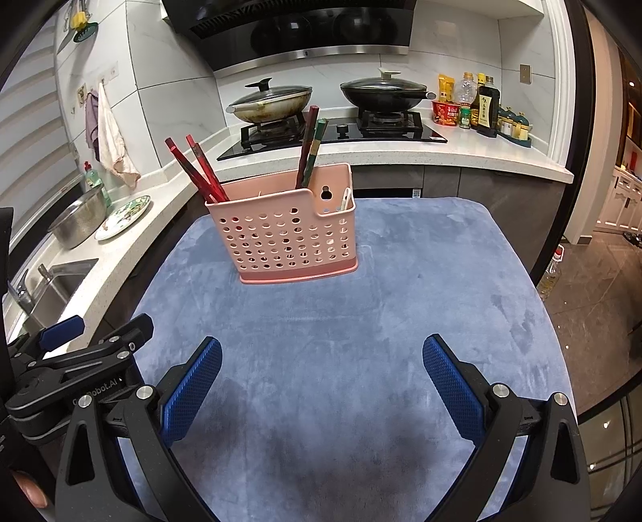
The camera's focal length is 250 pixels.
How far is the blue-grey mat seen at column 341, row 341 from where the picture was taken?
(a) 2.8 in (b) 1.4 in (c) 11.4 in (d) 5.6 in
c

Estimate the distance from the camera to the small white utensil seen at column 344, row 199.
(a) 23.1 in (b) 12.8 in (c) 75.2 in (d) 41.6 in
b

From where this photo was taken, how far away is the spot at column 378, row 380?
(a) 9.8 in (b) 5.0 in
a

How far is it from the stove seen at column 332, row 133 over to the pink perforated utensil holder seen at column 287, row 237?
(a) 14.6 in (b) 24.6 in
b

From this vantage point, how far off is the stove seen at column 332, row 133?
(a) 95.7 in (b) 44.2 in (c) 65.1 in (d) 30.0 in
d

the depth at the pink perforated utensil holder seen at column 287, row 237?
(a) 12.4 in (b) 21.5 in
a

